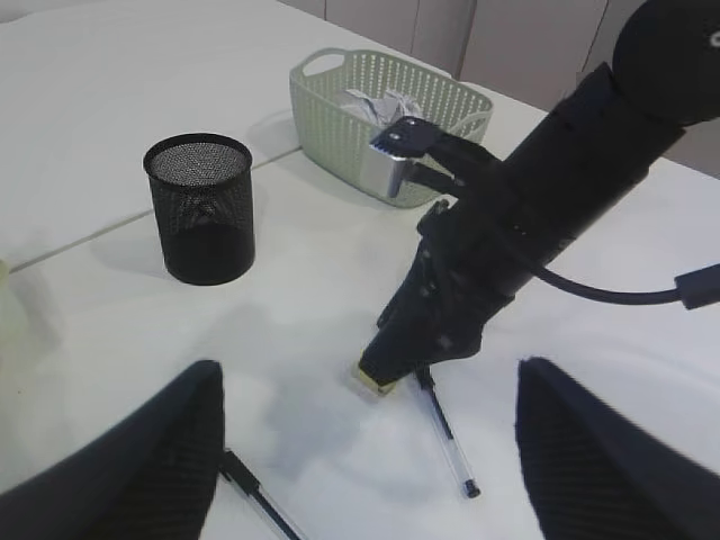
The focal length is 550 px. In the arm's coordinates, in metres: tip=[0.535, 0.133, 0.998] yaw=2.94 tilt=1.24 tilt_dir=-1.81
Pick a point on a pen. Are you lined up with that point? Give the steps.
Pen: pixel (453, 452)
Going straight down, the gripper lands: below the picture
Error right in the picture ~ 0.087 m
Error up in the picture ~ 0.128 m
Picture right, in the arm's axes = (cos(yaw), sin(yaw)) = (cos(2.94), sin(2.94)) = (-0.980, 0.200)
Picture up, in the arm's axes = (-sin(yaw), cos(yaw)) = (-0.200, -0.980)
Move = error right * picture right + error up * picture up = 0.087 * (-0.980, 0.200) + 0.128 * (-0.200, -0.980) = (-0.111, -0.108) m
Target = tip + move = (0.535, 0.133) + (-0.111, -0.108) = (0.424, 0.025) m
Length of the move = sqrt((-0.111)**2 + (-0.108)**2) = 0.155 m
Lined up (within 0.02 m)? 0.155 >= 0.02, so no
